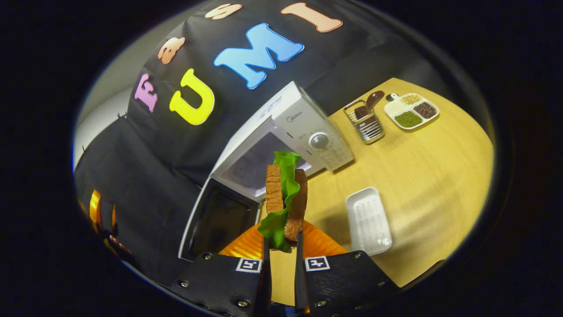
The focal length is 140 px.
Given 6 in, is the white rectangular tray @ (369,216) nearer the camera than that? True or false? false
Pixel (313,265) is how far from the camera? Pixel (313,265) has a depth from the camera of 2.2 in.
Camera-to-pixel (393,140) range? Pixel (393,140) has a depth from the camera of 11.3 in.
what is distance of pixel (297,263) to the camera From where the picture was taken, pixel (297,263) is about 2.6 in away.
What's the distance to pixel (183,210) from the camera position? The z-distance from the camera to pixel (183,210) is 30.7 in.
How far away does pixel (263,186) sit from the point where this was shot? Pixel (263,186) lies at roughly 20.2 in from the camera.
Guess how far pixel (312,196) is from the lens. The z-distance from the camera to pixel (312,196) is 15.7 in.
